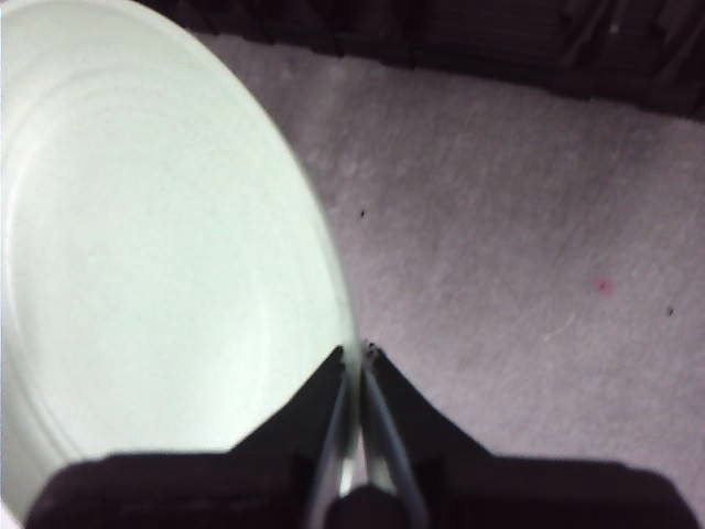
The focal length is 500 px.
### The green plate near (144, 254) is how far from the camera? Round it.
The green plate near (144, 254) sits about 18 cm away.

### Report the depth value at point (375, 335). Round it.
It's roughly 35 cm from the lens.

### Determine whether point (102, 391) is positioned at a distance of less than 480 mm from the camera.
yep

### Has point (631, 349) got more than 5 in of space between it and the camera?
yep

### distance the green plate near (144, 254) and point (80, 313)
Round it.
roughly 4 cm

